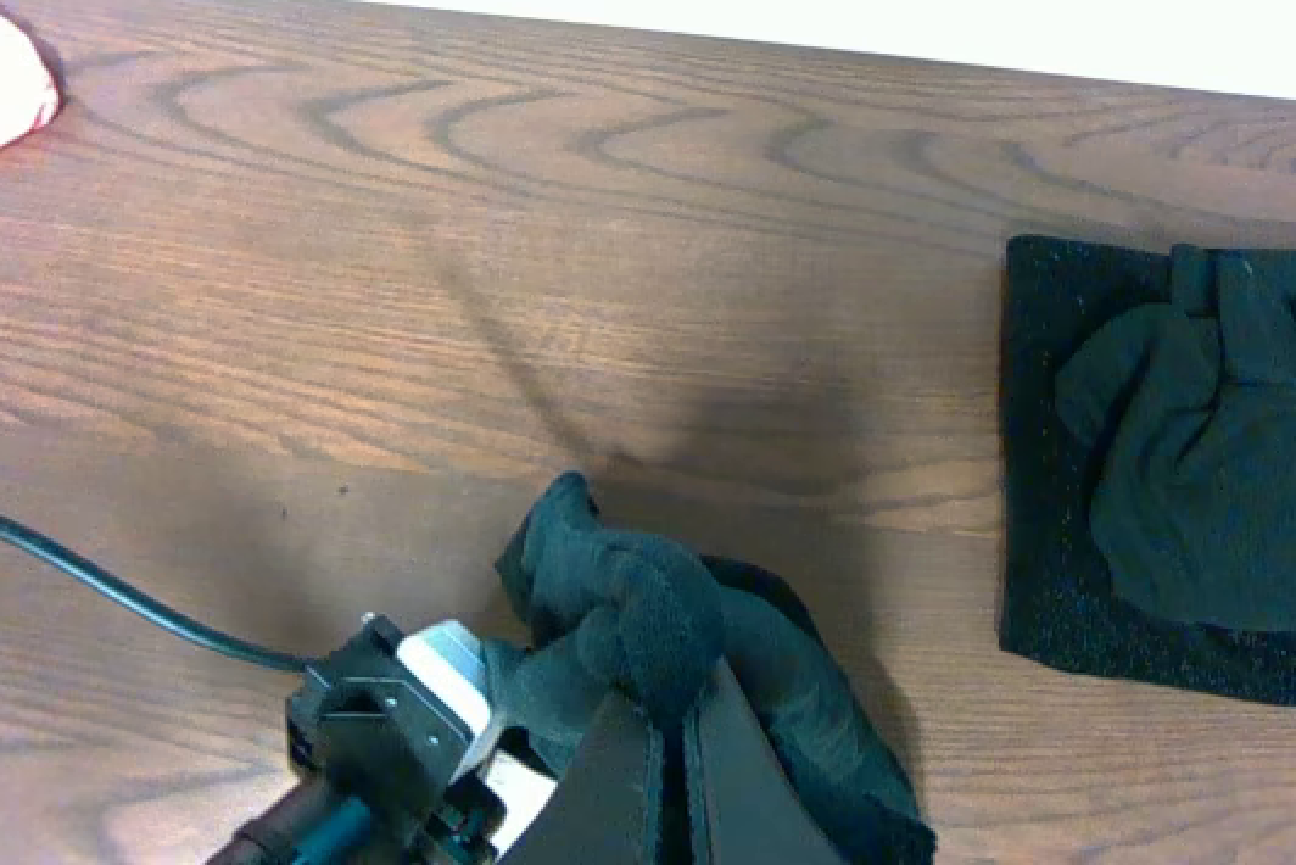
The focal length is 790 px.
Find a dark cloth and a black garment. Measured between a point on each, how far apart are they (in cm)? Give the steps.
Dark cloth: at (646, 644), depth: about 8.4 cm
Black garment: at (1270, 388), depth: about 41.7 cm
Gap in the image plane: about 32.2 cm
Depth gap = 41.7 - 8.4 = 33.3 cm
Total distance = sqrt(gap in the image plane^2 + depth gap^2) = sqrt(32.2^2 + 33.3^2) = 46.3 cm
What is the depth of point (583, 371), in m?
0.514
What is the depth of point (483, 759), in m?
0.301
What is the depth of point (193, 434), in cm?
50.1
